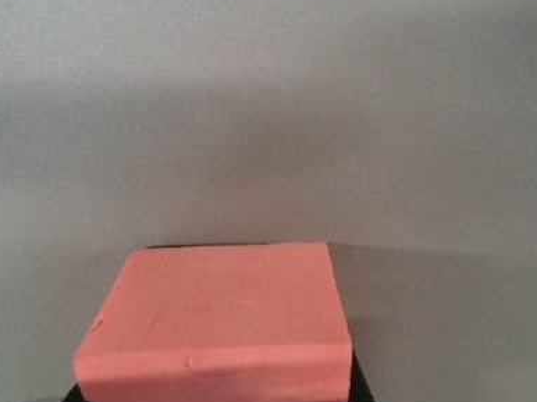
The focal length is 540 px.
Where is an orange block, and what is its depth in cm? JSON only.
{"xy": [213, 359], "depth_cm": 11.5}
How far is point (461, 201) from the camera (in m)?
0.160
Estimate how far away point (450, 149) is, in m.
0.154
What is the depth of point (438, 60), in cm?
14.6
